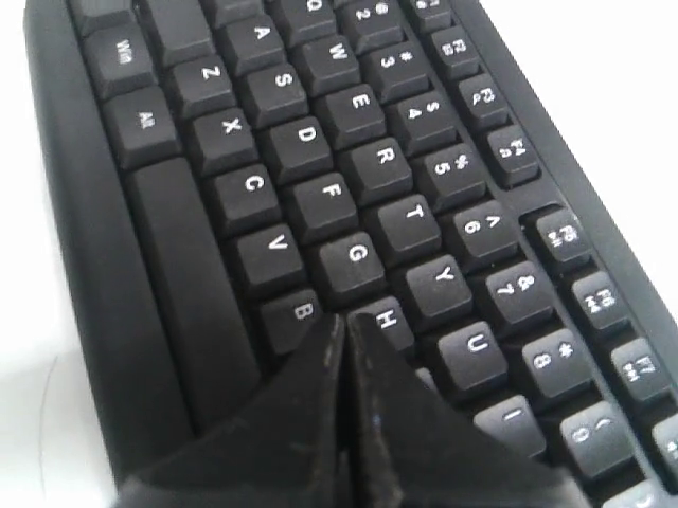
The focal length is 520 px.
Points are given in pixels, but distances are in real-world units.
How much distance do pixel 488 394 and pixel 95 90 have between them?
137 millimetres

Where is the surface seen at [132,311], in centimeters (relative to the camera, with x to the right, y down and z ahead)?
(-5.1, 2.0, 13.2)

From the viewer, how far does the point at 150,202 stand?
13.9 cm

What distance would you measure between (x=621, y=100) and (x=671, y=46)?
0.04m

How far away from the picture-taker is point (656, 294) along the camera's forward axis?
0.467ft

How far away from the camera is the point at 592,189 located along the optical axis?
0.499ft

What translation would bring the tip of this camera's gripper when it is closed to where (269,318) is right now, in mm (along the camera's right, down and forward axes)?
(-19, -12, 10)

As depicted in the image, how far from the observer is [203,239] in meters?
0.14

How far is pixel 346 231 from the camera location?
5.59 inches

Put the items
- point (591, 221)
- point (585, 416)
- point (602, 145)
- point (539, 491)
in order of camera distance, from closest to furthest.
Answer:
point (539, 491), point (585, 416), point (591, 221), point (602, 145)

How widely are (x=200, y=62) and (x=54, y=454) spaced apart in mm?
112

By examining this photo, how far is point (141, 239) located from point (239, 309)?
0.109 feet

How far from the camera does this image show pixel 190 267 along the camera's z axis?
0.13 metres

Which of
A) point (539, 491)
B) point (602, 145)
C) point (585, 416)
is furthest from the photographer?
point (602, 145)

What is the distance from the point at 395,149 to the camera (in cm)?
14.9

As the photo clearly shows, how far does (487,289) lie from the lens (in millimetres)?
136

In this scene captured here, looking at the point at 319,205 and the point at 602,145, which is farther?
the point at 602,145

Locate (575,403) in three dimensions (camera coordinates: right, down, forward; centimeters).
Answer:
(5.8, 4.2, 12.9)

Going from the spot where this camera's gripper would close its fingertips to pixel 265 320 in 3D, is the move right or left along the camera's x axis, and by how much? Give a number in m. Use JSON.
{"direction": "left", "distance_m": 0.020}

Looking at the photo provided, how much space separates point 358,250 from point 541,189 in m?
0.06

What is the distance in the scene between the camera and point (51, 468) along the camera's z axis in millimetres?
131

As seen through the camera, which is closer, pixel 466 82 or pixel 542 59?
pixel 466 82

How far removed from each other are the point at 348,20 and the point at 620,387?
0.422 ft

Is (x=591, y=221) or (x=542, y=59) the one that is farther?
(x=542, y=59)

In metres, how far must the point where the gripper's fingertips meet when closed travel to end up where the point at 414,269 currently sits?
0.04

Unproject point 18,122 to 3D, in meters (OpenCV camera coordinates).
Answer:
(-0.099, -0.034, 0.164)

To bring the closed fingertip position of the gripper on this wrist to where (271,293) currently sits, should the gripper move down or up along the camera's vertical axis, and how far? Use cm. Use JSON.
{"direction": "up", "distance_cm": 1.8}
